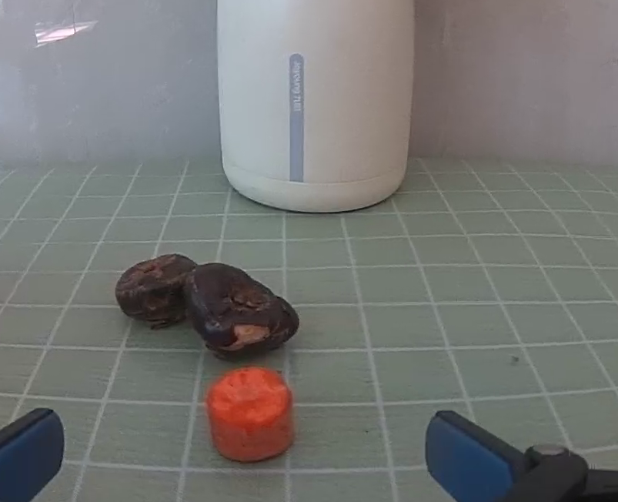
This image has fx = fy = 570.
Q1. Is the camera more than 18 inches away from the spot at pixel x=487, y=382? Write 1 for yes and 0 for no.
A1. 0

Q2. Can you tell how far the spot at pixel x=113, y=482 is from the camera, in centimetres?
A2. 17.7 centimetres

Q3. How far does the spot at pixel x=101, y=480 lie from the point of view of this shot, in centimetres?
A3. 17.7 centimetres

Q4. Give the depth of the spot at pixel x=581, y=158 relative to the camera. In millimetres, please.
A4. 475 millimetres

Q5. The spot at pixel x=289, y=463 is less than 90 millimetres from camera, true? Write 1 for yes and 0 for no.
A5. 0

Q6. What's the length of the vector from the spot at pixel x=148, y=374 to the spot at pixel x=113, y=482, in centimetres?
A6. 5.7 centimetres

